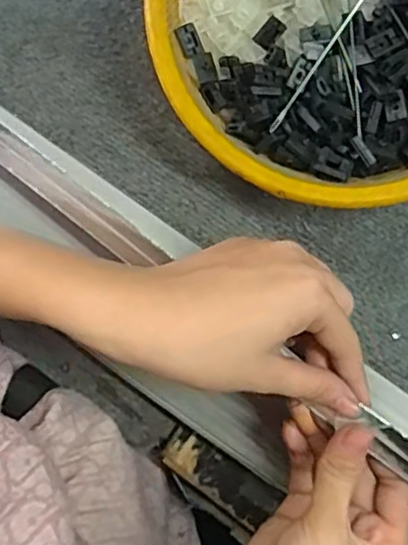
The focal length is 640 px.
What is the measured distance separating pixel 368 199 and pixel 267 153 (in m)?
0.071

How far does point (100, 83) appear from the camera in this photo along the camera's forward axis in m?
0.442

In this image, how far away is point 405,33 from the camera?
1.167ft

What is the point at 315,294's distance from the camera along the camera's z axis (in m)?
0.289

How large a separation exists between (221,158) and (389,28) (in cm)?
12.7

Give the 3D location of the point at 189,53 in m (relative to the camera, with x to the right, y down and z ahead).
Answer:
(-0.009, -0.138, 0.386)

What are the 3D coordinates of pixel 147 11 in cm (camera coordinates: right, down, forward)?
(-3.3, -15.1, 35.4)

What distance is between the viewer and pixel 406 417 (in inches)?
14.46

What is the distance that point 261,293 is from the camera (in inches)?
11.40

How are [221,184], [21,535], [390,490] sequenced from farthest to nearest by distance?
[221,184]
[390,490]
[21,535]

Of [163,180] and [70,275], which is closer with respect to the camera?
[70,275]

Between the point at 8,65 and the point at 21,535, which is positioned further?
the point at 8,65

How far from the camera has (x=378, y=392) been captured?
37.1 cm

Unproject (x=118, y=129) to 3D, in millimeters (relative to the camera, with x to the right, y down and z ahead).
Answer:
(-59, -100, 439)

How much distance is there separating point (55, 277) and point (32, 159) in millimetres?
107

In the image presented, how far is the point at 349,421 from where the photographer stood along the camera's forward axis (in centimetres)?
33.1

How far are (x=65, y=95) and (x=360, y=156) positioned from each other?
0.214 metres

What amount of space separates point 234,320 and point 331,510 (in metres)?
0.107

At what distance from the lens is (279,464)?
0.397m

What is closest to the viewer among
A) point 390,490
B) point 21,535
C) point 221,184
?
point 21,535

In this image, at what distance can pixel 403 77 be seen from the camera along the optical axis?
0.360 metres

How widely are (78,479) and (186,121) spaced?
21.0 centimetres
